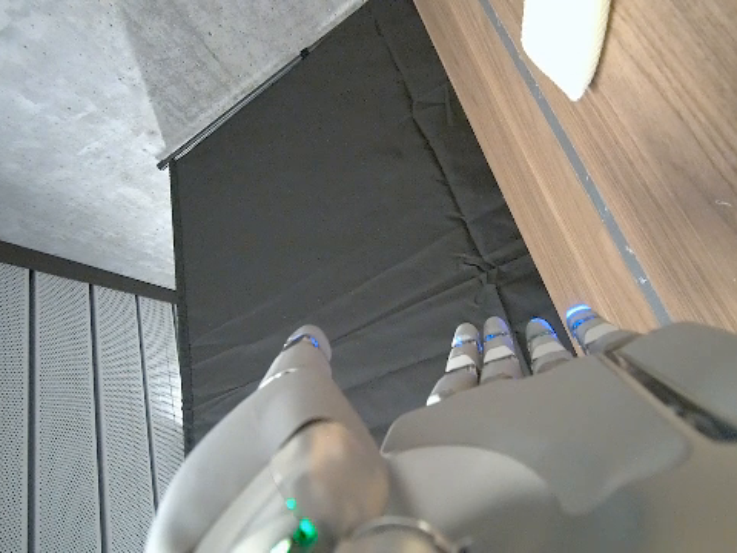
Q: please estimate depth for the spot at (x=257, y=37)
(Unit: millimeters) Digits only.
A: 975
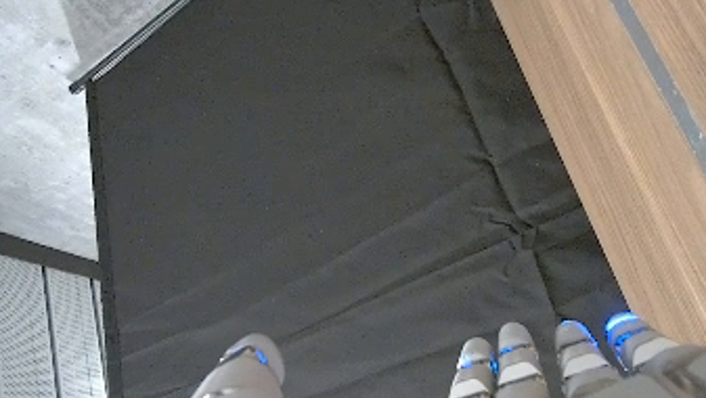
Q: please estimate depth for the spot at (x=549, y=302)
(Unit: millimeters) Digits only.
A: 585
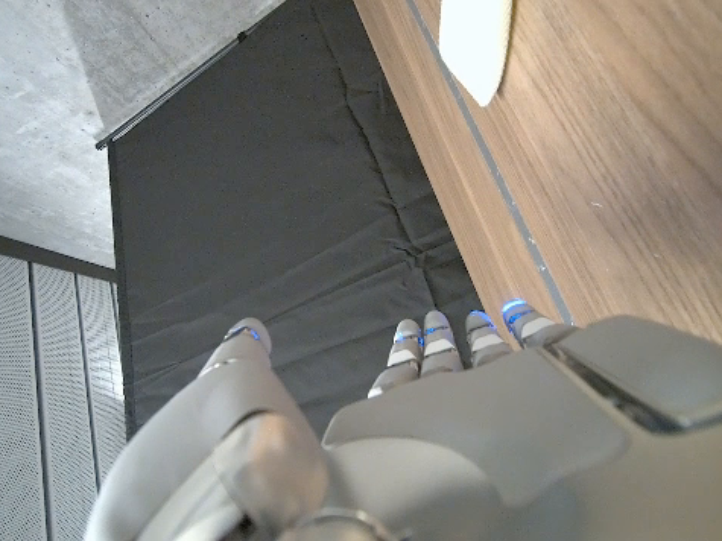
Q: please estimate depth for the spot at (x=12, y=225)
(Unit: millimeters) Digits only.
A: 1302
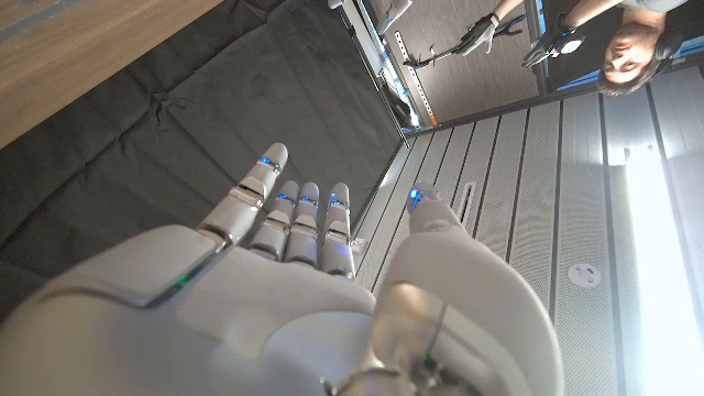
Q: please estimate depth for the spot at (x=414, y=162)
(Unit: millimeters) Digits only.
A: 2325
